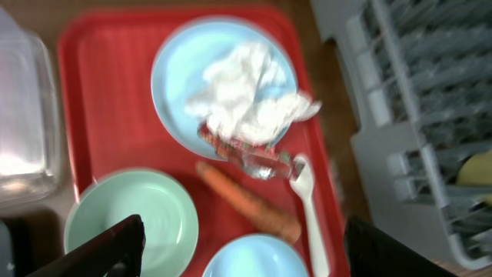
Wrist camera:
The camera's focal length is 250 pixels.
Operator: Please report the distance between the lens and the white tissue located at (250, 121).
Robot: 30 centimeters
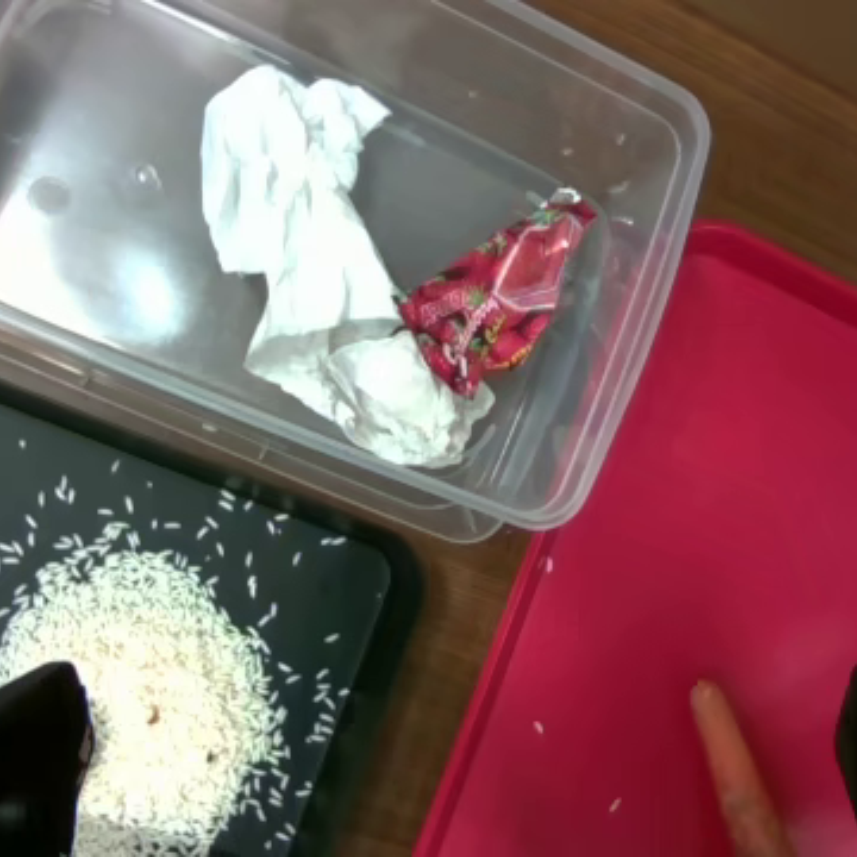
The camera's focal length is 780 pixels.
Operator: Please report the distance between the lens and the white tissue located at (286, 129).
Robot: 33 centimeters
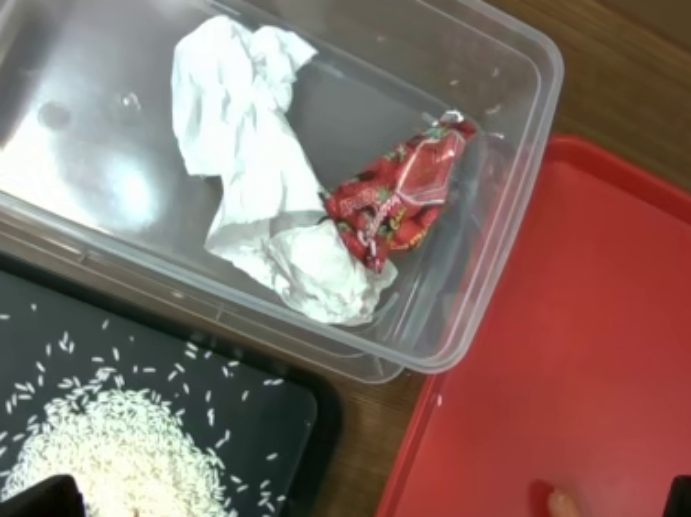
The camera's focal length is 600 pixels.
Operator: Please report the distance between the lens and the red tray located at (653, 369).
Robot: 41 centimeters
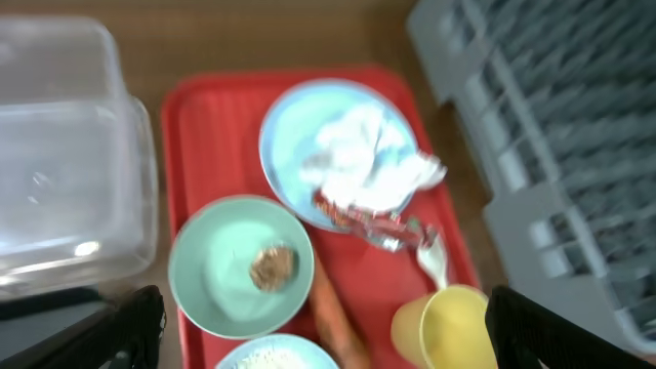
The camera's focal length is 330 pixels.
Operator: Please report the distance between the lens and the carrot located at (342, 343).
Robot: 29 centimeters
